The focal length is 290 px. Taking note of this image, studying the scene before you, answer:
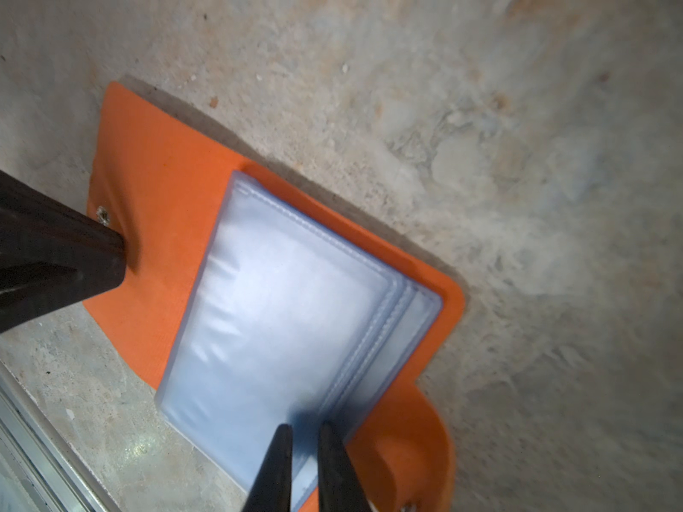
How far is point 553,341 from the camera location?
7.7cm

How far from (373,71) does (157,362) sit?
13.0 cm

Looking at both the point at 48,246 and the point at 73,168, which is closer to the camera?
the point at 48,246

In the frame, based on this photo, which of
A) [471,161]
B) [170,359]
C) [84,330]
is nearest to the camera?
[471,161]

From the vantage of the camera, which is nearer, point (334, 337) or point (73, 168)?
point (334, 337)

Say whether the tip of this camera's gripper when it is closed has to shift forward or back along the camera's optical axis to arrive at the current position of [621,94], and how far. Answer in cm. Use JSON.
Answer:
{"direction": "back", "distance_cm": 2.0}

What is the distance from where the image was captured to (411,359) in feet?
0.274

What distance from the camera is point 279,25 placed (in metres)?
0.088

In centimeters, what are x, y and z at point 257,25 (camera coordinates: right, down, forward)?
(-2.7, -6.6, 9.0)

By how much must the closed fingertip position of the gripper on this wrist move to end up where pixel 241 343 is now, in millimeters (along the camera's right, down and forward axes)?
(-20, -29, 3)

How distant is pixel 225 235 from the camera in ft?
0.297

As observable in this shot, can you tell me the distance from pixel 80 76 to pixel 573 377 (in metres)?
0.203

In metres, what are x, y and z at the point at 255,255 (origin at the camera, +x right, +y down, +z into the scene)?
(-0.028, 0.000, 0.088)

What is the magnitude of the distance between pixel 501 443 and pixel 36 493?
30.1 centimetres

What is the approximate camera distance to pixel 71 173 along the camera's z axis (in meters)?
0.125

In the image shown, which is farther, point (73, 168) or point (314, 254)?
point (73, 168)

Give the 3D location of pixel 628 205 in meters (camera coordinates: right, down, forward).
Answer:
(0.059, -0.010, 0.071)

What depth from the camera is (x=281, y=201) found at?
86 millimetres

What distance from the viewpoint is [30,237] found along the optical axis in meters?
0.076

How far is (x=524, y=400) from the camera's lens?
0.262 ft

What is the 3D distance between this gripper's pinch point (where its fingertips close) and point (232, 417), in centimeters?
2.7

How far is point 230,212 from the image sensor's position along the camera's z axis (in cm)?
8.9

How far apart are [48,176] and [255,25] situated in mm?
132

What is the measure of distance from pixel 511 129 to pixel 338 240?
4.7cm

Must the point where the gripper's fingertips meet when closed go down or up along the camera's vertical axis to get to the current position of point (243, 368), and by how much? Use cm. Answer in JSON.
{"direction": "up", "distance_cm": 2.0}

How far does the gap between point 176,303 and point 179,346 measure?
0.62 inches

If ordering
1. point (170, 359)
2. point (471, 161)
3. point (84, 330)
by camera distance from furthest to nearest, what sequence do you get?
point (84, 330), point (170, 359), point (471, 161)
